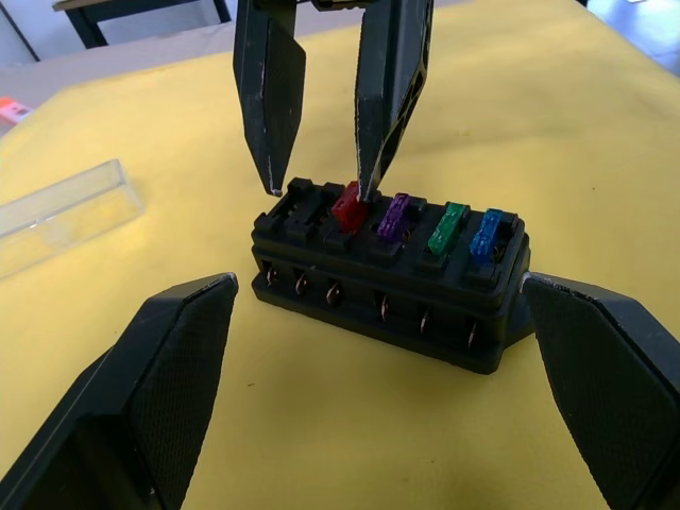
| pixel (x=625, y=495) distance from viewpoint | 6.5 cm |
| pixel (x=408, y=54) vs pixel (x=579, y=352) farther | pixel (x=408, y=54) |
| closest between pixel (x=420, y=72) and pixel (x=203, y=429) | pixel (x=203, y=429) |
| pixel (x=420, y=72) to pixel (x=479, y=154) dist | 9.8 cm |
